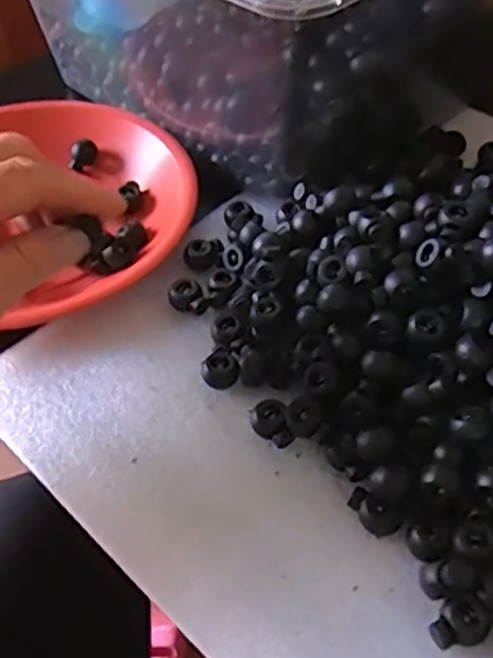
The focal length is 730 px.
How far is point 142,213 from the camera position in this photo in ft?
1.466

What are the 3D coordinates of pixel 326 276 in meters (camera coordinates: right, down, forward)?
(0.037, -0.025, 0.339)

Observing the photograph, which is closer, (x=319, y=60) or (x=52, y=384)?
(x=52, y=384)

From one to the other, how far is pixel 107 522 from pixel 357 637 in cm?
11.4

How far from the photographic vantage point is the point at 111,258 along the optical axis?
0.402m

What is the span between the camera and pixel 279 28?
1.349ft

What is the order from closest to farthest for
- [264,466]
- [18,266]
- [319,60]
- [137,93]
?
[18,266]
[264,466]
[319,60]
[137,93]

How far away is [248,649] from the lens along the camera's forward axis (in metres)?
0.284

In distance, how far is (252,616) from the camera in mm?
291

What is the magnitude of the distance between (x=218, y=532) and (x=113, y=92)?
316mm

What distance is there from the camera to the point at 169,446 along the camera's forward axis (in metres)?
0.337

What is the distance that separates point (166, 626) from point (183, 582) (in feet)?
2.391

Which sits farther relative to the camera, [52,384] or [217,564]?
[52,384]

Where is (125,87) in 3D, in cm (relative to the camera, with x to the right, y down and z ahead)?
(-8.1, -16.2, 47.7)

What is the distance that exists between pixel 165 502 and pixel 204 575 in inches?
1.44

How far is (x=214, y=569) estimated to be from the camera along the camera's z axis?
305mm

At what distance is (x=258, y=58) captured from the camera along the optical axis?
0.405 m

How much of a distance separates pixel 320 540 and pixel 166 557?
0.064 metres

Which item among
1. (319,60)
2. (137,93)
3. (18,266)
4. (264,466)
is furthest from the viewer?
(137,93)

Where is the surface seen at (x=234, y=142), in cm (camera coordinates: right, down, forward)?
(-0.7, -11.1, 42.4)

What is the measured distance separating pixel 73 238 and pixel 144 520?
0.127 metres

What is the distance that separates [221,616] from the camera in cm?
29.3

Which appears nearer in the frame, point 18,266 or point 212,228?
point 18,266
